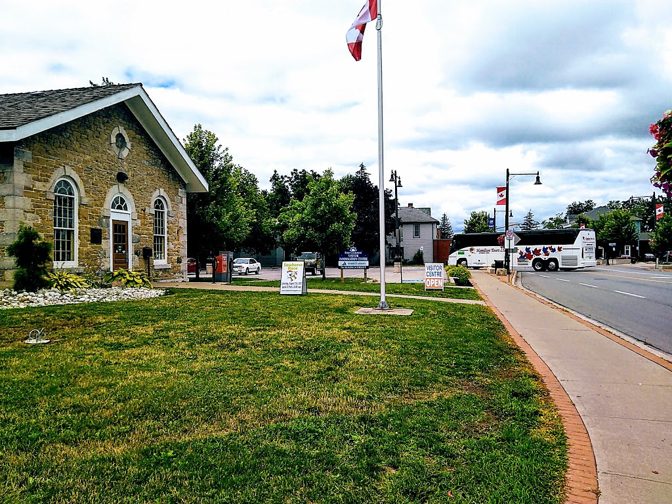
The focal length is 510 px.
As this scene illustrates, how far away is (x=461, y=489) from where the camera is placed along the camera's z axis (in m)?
3.41

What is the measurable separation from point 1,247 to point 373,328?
10434mm

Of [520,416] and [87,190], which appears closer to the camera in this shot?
[520,416]

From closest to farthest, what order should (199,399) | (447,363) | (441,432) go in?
(441,432) → (199,399) → (447,363)

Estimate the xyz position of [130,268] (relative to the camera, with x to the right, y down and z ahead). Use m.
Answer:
(-7.48, 0.61, 18.62)

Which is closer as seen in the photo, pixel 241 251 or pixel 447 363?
pixel 447 363

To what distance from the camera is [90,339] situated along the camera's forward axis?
8430 mm

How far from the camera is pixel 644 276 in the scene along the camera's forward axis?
3262cm

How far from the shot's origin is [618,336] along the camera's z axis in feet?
34.3

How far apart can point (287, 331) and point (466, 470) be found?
19.6 feet

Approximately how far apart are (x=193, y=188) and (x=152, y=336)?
15.5m

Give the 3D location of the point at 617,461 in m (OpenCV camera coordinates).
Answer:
(2.21, 1.64, 4.01)

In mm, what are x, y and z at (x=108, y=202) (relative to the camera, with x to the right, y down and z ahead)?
(-7710, -1680, 17312)

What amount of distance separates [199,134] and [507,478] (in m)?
25.5

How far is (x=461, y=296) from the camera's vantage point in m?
17.6

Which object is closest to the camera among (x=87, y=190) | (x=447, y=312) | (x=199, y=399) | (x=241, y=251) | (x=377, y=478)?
(x=377, y=478)

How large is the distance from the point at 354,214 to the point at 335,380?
19879 millimetres

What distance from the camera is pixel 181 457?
12.6ft

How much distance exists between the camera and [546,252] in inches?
1761

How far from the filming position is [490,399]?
5406mm

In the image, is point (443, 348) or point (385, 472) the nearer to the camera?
point (385, 472)

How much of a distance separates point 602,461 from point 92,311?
422 inches

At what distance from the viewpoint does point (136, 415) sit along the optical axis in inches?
188
